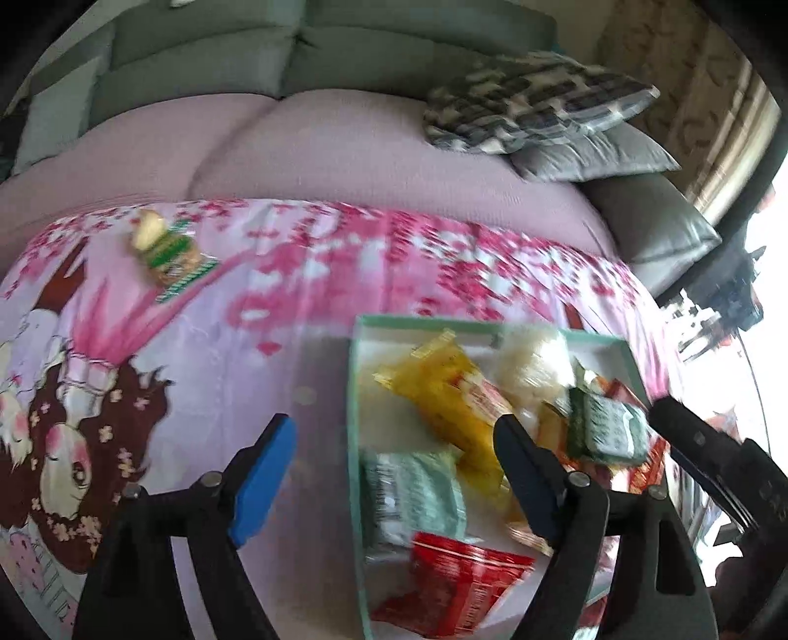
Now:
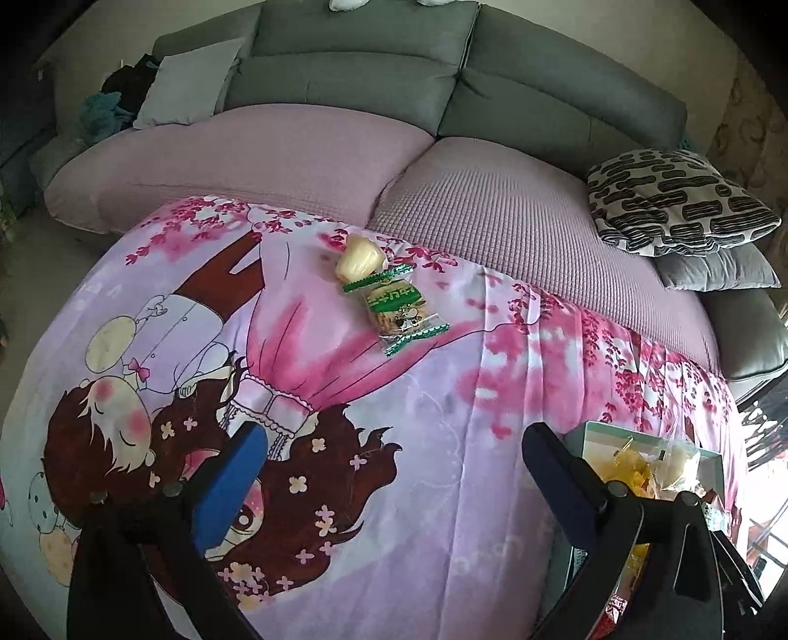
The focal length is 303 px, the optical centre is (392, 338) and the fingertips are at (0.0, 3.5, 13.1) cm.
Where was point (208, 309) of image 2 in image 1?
[50, 312]
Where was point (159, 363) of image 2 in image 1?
[26, 367]
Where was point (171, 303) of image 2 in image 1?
[31, 317]
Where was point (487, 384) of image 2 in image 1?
[256, 304]
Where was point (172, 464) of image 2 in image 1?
[41, 445]
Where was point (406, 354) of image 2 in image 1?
[180, 298]
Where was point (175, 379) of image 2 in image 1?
[34, 376]
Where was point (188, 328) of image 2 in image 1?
[39, 332]
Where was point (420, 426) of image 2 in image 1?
[189, 359]
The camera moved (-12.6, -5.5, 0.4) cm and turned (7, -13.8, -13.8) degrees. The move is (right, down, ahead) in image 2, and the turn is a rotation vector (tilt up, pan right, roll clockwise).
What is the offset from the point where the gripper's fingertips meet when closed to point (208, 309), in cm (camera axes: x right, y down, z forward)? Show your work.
Match in image 1: (50, 312)
Lens distortion: too large to triangulate
Estimated depth ~ 23.2 cm
Right of the camera ~ -16.4 cm
Down from the camera ~ -2.6 cm
From the fingertips = (right, down, depth) - fingertips = (-16.4, -2.6, 23.2) - (0.0, 3.5, 13.1) = (-16.4, -6.1, 10.1) cm
Between the fingers? no
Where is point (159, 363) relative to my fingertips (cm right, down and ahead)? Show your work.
Match in image 1: (26, 367)
Lens distortion: too large to triangulate
Estimated depth ~ 19.5 cm
Right of the camera ~ -19.2 cm
Down from the camera ~ 2.0 cm
From the fingertips = (right, down, depth) - fingertips = (-19.2, 2.0, 19.5) - (0.0, 3.5, 13.1) = (-19.2, -1.5, 6.4) cm
Between the fingers? no
